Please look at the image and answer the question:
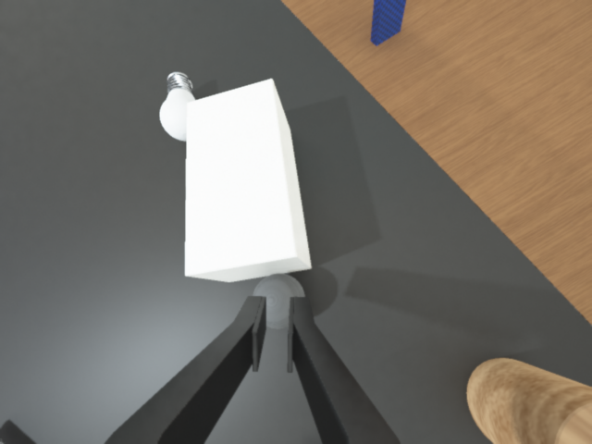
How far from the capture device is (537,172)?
3.396ft

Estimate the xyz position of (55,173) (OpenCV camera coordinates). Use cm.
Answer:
(-29.9, -6.0, 30.7)

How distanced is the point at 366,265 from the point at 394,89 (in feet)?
4.578

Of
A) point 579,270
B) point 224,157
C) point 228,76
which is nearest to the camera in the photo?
point 224,157

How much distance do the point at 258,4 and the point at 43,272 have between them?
41.2 centimetres

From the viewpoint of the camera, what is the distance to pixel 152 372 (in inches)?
8.27

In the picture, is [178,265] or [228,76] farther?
[228,76]

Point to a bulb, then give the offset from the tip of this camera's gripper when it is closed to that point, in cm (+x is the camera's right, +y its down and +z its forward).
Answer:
(177, 105), offset (-10.5, -16.5, 9.6)

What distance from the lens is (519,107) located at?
113.3 cm

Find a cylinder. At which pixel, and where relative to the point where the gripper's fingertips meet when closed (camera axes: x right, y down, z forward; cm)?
(528,404), offset (11.9, 3.3, -2.8)

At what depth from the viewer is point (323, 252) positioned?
0.692 feet

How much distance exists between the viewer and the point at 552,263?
93.1 cm

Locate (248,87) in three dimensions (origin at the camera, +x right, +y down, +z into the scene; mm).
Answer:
(-38, -107, 196)

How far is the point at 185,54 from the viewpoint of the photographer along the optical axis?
32.4 cm

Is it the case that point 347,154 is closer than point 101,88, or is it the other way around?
point 347,154

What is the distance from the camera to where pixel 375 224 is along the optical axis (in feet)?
0.686

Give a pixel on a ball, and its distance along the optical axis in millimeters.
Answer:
(278, 297), 168 millimeters

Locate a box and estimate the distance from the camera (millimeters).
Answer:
(242,188), 170 millimeters

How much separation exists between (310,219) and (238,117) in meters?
0.103

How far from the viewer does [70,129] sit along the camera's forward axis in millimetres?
326
